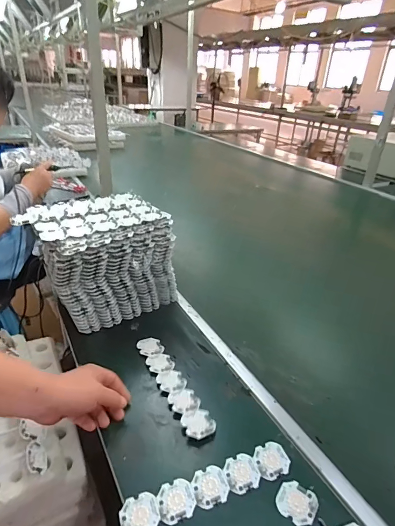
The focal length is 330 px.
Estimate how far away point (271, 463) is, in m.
0.471
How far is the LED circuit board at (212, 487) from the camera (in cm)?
44.4
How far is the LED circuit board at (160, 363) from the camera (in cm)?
62.5
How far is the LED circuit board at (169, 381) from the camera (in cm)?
58.8
